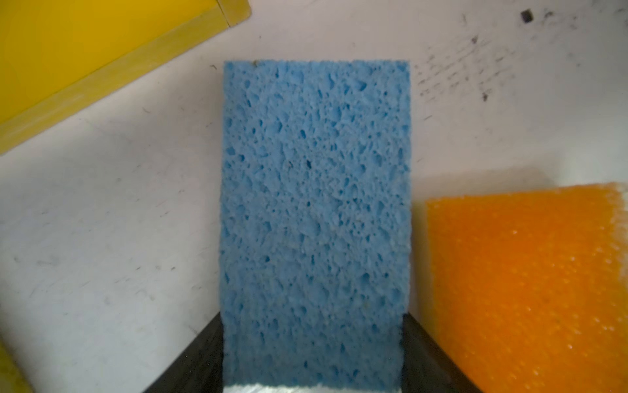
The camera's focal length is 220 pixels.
Operator: The blue sponge near (314, 187) is less than 4 centimetres from camera, true? (yes/no)
Robot: No.
Operator: Could you work out the distance between the spot at (178, 327) and the blue sponge near (314, 187)?
Robot: 8.0 centimetres.
Operator: What is the distance between the camera and the spot at (183, 289)?
Robot: 9.3 centimetres.
Operator: does the spot at (409, 221) exceed 4.1 centimetres in distance from the camera
(yes/no)
Robot: Yes.
Operator: Let me know the depth of the spot at (537, 52).
Robot: 9.9 centimetres.
Operator: How far is the spot at (537, 52) to the spot at (207, 38)?
Robot: 14.8 centimetres.
